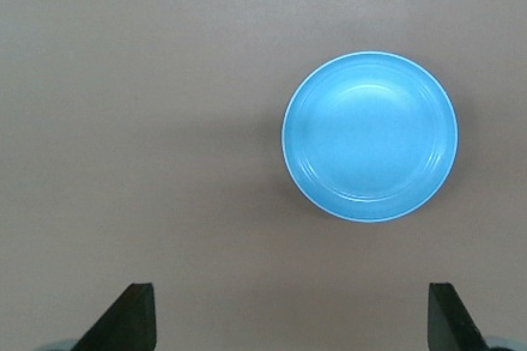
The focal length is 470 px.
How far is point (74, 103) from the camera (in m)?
0.547
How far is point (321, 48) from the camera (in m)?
0.532
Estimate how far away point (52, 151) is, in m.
0.558
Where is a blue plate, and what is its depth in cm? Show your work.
Location: (370, 121)
Edges: (282, 136), (456, 136)
Size in the image = 456 - 282 = 174 px
Physical size ≈ 19.7 cm
Distance = focal length × physical size / size in the image = 470 × 19.7 / 174 = 53.2 cm
